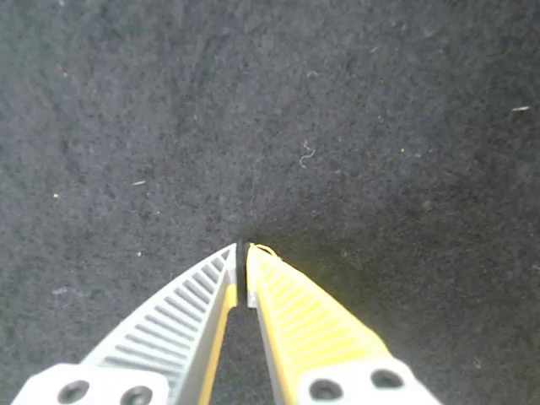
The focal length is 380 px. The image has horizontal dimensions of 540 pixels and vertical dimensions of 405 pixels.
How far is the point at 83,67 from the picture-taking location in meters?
0.111

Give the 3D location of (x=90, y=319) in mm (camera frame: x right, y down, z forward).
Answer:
(-59, 42, 134)

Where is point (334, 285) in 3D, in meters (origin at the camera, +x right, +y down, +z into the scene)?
(0.025, 0.029, 0.128)

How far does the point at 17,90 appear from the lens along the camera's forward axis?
0.113 meters

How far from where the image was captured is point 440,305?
0.129 meters

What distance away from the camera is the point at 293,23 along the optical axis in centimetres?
10.5

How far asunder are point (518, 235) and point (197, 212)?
0.102 metres

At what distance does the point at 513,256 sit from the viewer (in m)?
0.124

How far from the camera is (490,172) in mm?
116

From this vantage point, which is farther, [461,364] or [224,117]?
[461,364]

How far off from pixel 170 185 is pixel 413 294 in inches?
3.44

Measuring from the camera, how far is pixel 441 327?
0.132 m

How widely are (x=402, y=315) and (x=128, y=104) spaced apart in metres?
0.111

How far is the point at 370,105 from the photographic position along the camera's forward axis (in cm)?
11.1

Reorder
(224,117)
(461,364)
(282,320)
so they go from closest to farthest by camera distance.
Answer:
(282,320) < (224,117) < (461,364)

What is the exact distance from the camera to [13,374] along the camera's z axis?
14.2 cm

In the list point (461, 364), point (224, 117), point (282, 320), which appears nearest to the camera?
point (282, 320)

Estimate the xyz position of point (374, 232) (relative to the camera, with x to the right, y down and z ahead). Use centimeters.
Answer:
(3.6, 1.1, 12.2)

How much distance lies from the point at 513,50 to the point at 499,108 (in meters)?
0.016

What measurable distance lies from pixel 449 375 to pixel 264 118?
0.112 meters

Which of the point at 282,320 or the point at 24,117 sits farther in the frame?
the point at 24,117

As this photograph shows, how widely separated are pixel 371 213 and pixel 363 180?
1.1 cm
